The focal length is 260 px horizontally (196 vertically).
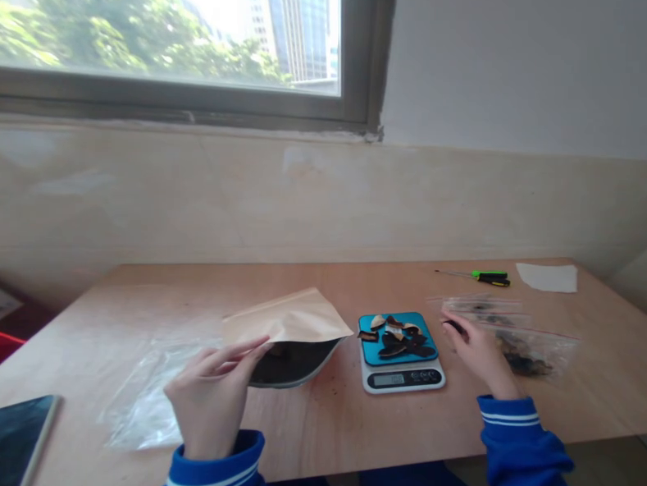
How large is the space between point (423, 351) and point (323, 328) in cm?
20.0

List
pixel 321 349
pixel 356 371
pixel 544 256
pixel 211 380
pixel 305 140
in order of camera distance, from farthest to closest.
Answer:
1. pixel 544 256
2. pixel 305 140
3. pixel 321 349
4. pixel 356 371
5. pixel 211 380

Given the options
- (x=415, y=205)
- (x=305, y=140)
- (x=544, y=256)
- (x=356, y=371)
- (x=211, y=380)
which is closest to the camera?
(x=211, y=380)

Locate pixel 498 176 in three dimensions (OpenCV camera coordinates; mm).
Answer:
(374, -194, 522)

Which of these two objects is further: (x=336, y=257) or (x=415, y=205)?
(x=336, y=257)

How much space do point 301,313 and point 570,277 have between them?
2.324 ft

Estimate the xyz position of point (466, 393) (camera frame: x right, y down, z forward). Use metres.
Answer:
(0.224, 0.320, 0.348)

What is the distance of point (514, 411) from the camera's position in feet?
0.762

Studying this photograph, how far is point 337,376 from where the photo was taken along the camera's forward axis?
40.6 cm

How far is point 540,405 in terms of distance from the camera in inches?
12.44

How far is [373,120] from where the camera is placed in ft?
1.576

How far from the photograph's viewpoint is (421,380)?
368 millimetres

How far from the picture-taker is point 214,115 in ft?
1.655

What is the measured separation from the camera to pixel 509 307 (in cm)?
45.4

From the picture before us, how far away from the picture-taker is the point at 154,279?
69.2 cm

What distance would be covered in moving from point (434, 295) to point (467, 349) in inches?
10.51

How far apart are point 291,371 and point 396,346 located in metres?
0.175

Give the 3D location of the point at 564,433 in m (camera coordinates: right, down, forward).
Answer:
(0.341, 0.365, 0.276)

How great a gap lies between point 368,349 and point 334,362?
0.068 m

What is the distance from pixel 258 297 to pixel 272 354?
220 mm

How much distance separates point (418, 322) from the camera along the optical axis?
0.457 meters

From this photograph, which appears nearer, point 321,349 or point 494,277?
point 321,349

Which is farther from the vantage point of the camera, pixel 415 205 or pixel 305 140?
pixel 415 205
